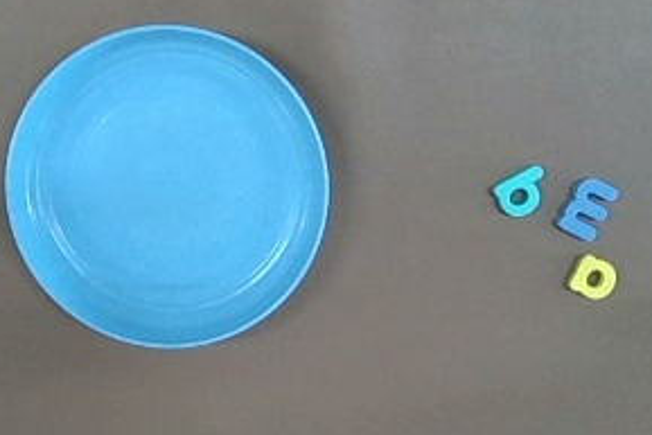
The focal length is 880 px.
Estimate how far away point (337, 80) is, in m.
0.540
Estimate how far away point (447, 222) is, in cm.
54.5
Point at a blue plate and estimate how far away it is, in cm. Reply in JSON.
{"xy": [168, 161], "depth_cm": 54.7}
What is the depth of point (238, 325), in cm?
53.9
